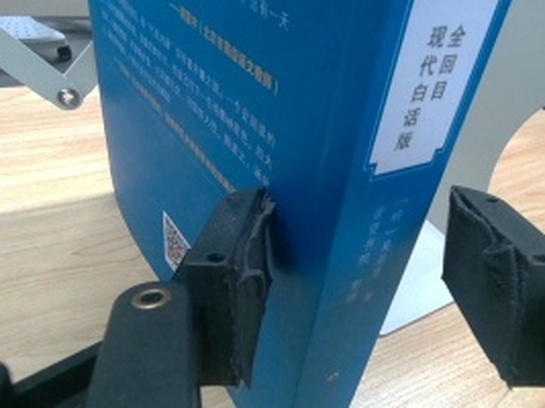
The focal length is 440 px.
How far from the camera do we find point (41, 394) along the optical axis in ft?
0.21

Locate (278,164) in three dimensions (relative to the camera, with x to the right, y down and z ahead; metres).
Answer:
(0.001, -0.007, 0.080)

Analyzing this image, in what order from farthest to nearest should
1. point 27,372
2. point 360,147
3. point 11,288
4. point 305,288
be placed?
point 11,288 > point 27,372 > point 305,288 > point 360,147

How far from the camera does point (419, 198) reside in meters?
0.08

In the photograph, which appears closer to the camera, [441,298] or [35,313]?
[35,313]

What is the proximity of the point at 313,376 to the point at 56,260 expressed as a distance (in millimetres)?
157

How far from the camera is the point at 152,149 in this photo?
0.556 ft

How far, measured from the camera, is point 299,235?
0.08 meters

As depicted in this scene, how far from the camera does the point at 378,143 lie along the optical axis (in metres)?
0.06

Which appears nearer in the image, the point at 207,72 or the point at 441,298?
the point at 207,72

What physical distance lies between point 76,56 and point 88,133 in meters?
1.74

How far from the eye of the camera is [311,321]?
0.08 metres

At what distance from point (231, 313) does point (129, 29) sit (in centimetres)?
12.6

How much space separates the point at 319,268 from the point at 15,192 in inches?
8.71

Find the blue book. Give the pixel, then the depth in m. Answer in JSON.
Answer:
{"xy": [286, 107], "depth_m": 0.074}

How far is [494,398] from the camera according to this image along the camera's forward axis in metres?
0.18

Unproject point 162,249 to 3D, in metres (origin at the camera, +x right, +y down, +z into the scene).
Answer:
(-0.046, 0.019, 0.190)

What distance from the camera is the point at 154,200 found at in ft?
0.60
